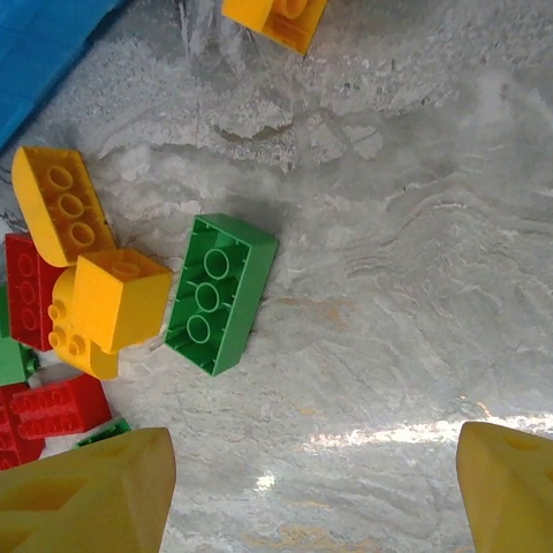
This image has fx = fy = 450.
the green lego seen at 229,258 actual length: 0.067 meters
the green brick seen at 1,362 vs the green lego seen at 229,258 farther: The green brick
width (the green lego seen at 229,258): 0.036 meters
